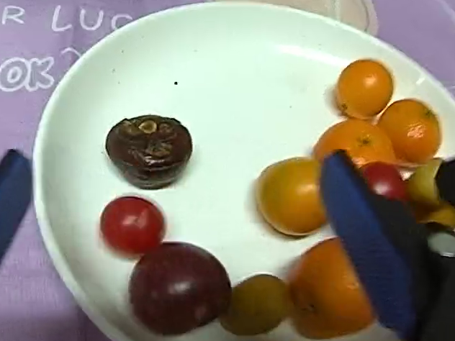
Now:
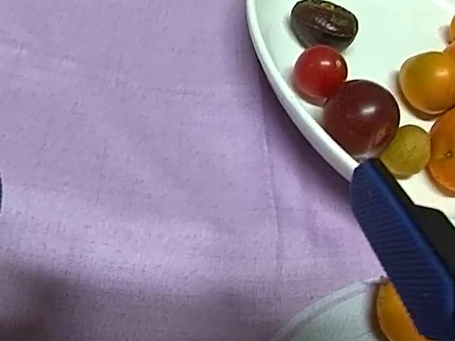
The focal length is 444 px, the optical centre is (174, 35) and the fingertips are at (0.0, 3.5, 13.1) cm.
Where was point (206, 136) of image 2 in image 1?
[14, 317]
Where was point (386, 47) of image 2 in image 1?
[253, 137]
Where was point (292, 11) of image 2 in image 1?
[106, 140]
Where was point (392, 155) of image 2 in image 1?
[232, 321]
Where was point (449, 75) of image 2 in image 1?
[315, 190]
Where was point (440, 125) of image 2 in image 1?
[299, 272]
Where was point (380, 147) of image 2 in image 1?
[211, 320]
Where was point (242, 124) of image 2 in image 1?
[53, 297]
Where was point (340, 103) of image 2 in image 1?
[144, 283]
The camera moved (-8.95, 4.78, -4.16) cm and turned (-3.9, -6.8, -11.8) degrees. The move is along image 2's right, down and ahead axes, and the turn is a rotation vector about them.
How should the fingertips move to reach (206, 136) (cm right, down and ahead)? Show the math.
Match in image 1: (14, 317)
Lens distortion: too large to triangulate
Depth by eye ≈ 21.2 cm
Right of the camera = (x − centre x) × depth / focal length = (206 − 174) × 21.2 / 444 = 1.5 cm
Down from the camera = (y − centre y) × depth / focal length = (136 − 35) × 21.2 / 444 = 4.8 cm
From the fingertips = (right, down, depth) − fingertips = (1.5, 4.8, 21.2) − (0.0, 3.5, 13.1) = (1.5, 1.3, 8.1) cm
Between the fingers? no
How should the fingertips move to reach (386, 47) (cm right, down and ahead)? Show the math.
Match in image 1: (253, 137)
Lens distortion: too large to triangulate
Depth by eye ≈ 28.5 cm
Right of the camera ≈ 14.8 cm
Down from the camera ≈ 0.8 cm
From the fingertips = (right, down, depth) − fingertips = (14.8, 0.8, 28.5) − (0.0, 3.5, 13.1) = (14.8, -2.7, 15.4) cm
Between the fingers? no
